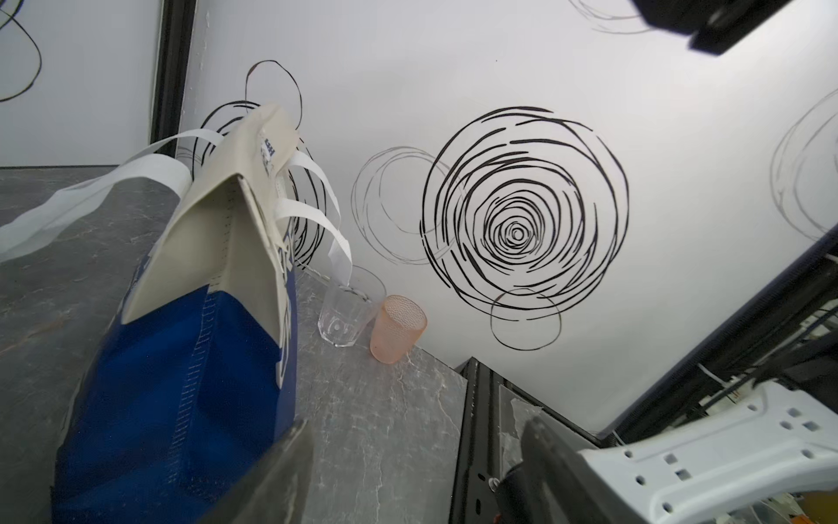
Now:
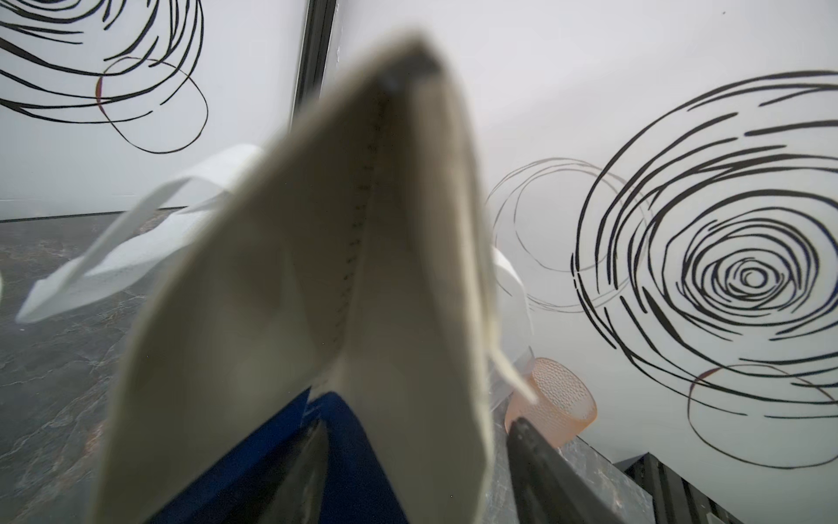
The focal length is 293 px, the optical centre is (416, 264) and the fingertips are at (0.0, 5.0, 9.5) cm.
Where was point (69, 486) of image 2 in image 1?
out of view
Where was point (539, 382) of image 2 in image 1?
[388, 310]
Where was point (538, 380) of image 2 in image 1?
[388, 309]
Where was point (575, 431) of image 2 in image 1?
[413, 338]
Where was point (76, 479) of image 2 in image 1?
out of view
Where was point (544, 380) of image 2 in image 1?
[392, 309]
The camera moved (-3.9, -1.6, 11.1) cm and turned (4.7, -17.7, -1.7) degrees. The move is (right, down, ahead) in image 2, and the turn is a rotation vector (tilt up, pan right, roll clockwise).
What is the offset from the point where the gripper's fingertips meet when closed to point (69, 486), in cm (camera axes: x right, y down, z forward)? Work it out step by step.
In image 1: out of view, so can't triangulate
Depth ≈ 18.3 cm
Right of the camera ≈ -21.8 cm
Down from the camera ≈ 13.0 cm
From the fingertips = (right, down, depth) - fingertips = (-21.8, 13.0, 18.3) - (0.0, 5.0, 9.5) = (-21.8, 8.0, 8.8) cm
Would the fingertips close on that exact spot? no
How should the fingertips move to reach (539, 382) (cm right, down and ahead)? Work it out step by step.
In image 1: (388, 310)
Lens distortion: small
With the camera's turn undone = (388, 310) rotated by (-4.7, 17.7, 1.7) degrees = (478, 337)
Shift in x = 478 - 539 = -61 px
Pixels from centre = 478 - 416 = 62 px
Depth = (focal length × move right - pixels from centre × move ahead) / shift = (293 × (-3.9) - 62 × 11.1) / (-61) = (-1142.7 - 688.2) / (-61) = -1830.9 / (-61) = 30.0 cm
Right of the camera ≈ 12.6 cm
Down from the camera ≈ 11.3 cm
From the fingertips = (right, down, depth) - fingertips = (12.6, 11.3, 30.0) - (0.0, 5.0, 9.5) = (12.6, 6.3, 20.5) cm
Would the fingertips close on that exact spot? no
